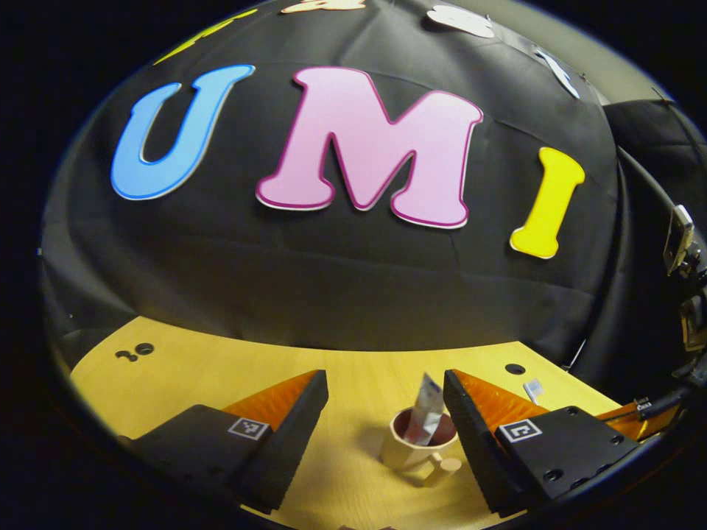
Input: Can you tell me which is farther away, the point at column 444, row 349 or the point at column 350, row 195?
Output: point at column 444, row 349
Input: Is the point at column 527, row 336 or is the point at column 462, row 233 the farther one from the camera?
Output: point at column 527, row 336
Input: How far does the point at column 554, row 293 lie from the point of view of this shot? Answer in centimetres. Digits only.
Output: 48.7
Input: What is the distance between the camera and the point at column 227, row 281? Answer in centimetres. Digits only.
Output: 40.0
